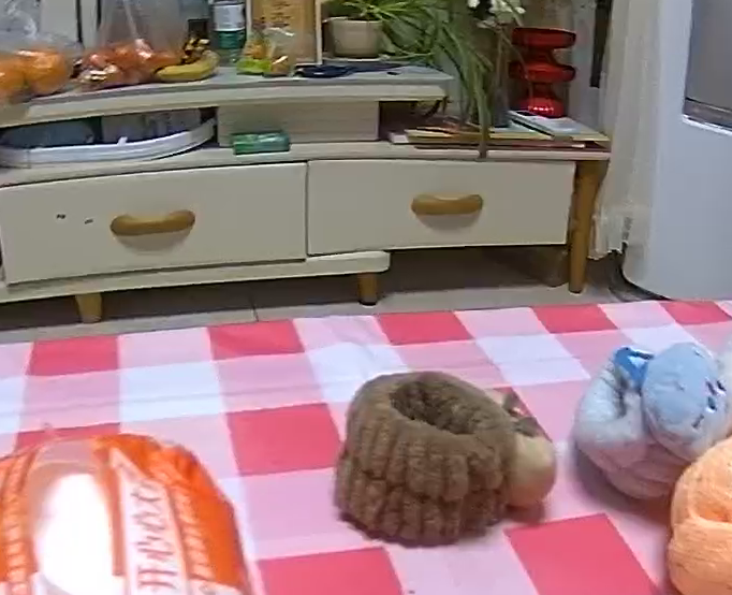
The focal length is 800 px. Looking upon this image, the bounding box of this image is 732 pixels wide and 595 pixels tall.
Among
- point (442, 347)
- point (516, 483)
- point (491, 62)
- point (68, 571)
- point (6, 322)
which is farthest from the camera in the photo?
point (491, 62)

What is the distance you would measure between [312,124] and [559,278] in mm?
580

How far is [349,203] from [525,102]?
0.498m

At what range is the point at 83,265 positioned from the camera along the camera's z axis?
1.289m

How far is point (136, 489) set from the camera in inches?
8.85

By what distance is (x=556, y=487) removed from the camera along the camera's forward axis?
35.2 centimetres

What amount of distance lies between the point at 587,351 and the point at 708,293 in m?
1.170

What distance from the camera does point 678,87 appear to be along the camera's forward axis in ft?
4.566

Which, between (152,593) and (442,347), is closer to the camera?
(152,593)

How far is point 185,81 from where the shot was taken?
4.149 ft

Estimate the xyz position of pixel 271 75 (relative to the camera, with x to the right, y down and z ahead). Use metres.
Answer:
(-0.147, -0.373, 1.302)

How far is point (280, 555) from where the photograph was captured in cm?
29.9

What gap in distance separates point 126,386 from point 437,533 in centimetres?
19.2

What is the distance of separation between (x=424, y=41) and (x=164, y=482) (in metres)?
1.332

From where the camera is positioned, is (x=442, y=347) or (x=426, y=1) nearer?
(x=442, y=347)

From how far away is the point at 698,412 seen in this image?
30.3cm

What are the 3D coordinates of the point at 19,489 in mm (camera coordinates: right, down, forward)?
(-97, 53, 207)

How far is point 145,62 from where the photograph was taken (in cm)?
123.3

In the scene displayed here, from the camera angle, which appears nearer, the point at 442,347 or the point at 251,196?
the point at 442,347

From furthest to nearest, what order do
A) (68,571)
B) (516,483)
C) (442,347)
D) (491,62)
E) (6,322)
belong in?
(491,62) → (6,322) → (442,347) → (516,483) → (68,571)

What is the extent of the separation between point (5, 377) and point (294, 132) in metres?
1.008

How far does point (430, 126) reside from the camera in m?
1.427

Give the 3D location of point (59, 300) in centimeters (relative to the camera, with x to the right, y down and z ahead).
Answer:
(-55.7, -0.4, 139.5)
